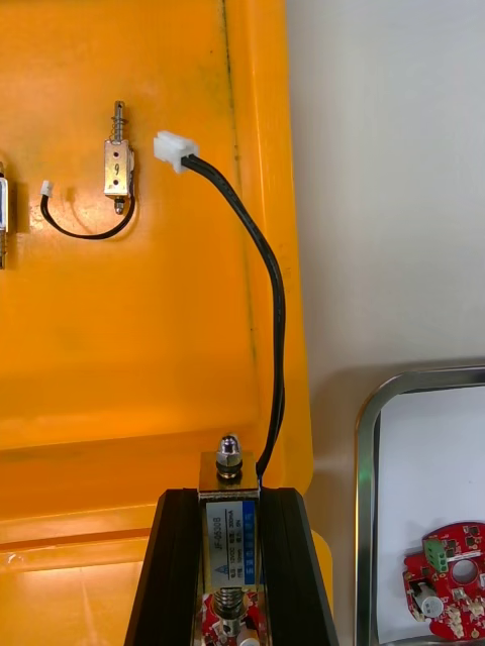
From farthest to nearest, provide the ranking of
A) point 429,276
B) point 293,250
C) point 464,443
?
point 464,443 > point 429,276 > point 293,250

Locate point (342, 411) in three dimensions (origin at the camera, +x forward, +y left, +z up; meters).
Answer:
(0.273, -0.075, -0.068)

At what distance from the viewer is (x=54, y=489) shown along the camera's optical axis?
0.23m

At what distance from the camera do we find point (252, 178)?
0.20 metres

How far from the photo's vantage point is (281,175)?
0.577 ft

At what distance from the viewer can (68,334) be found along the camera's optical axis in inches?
9.97

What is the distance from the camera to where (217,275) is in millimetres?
250

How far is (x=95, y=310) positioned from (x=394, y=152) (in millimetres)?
210

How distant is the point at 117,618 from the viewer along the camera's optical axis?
0.30 metres

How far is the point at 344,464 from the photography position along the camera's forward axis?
0.28 m

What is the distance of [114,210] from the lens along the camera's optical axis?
239mm

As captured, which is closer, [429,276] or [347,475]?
[429,276]

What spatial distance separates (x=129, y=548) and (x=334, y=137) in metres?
0.26

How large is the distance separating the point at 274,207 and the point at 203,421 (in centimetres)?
15.6

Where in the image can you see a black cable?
(276, 303)

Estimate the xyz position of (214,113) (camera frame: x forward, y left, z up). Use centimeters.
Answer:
(23.1, 1.1, 11.7)

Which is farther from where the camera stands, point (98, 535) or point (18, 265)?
point (18, 265)

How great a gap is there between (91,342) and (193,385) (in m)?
0.07
